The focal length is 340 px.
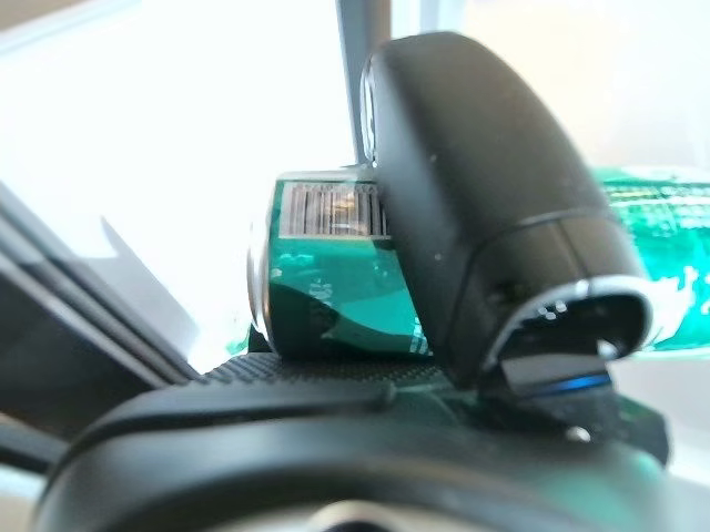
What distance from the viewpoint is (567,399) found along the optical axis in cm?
5.0

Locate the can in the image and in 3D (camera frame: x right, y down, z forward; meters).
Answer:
(334, 282), at (-0.003, 0.005, 0.072)

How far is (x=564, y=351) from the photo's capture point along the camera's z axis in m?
0.053

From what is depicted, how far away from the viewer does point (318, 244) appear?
0.238 feet

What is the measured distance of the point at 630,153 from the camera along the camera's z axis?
0.287 m

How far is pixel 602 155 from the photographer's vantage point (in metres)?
0.296

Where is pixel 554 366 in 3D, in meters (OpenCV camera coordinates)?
(0.031, 0.016, 0.052)

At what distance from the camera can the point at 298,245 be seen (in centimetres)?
7.2

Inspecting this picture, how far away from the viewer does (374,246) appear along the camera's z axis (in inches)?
2.84

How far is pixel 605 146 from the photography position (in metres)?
0.290
